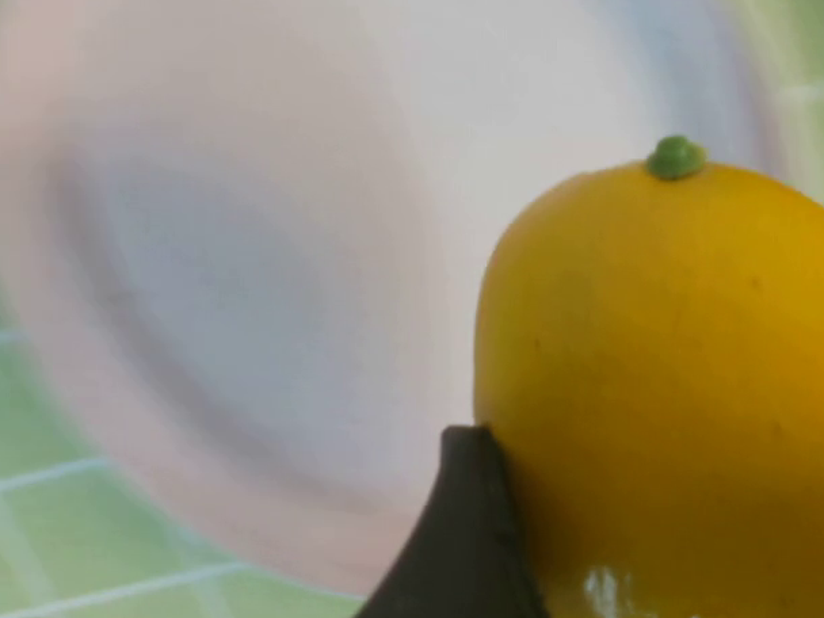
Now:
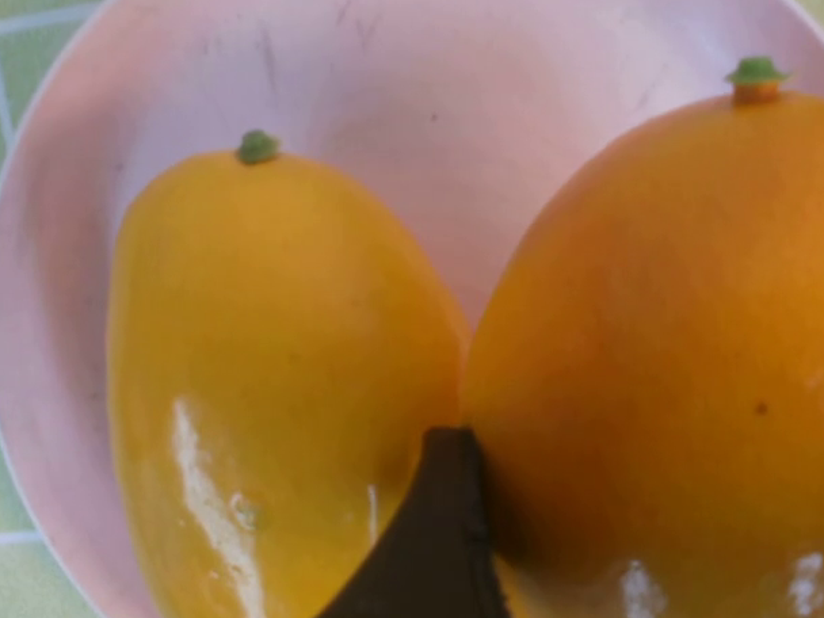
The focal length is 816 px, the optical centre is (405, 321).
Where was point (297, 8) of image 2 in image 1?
out of view
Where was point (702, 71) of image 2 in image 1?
out of view
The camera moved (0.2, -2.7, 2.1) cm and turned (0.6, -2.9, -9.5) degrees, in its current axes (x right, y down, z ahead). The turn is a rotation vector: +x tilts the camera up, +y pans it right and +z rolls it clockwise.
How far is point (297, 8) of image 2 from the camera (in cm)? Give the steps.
In image 1: out of view, so can't triangulate
Estimated depth ≈ 16.9 cm
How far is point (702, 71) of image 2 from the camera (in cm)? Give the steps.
In image 1: out of view, so can't triangulate
Estimated depth ≈ 16.1 cm
